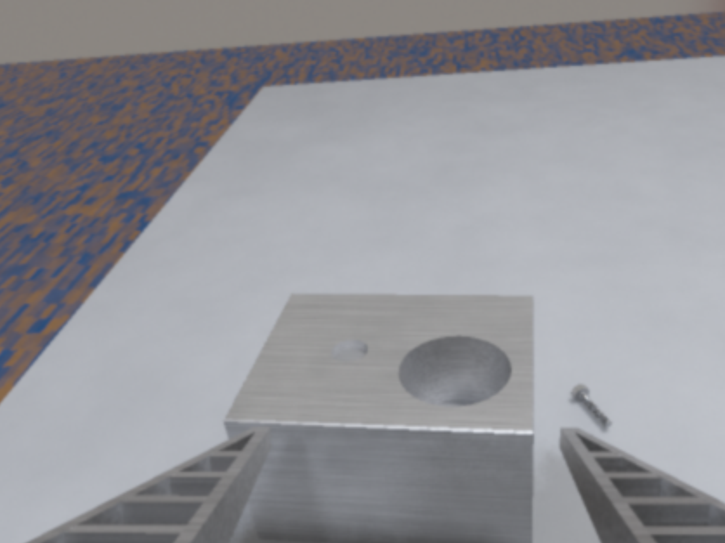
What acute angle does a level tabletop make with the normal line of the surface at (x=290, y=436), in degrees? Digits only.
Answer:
0
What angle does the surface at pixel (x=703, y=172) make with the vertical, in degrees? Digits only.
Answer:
90
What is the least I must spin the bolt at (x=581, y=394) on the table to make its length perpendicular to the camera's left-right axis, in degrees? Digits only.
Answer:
12
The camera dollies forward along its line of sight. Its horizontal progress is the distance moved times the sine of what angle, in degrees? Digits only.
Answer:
60
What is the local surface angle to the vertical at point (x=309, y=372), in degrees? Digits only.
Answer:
90
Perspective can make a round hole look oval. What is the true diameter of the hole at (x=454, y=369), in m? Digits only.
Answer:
0.037
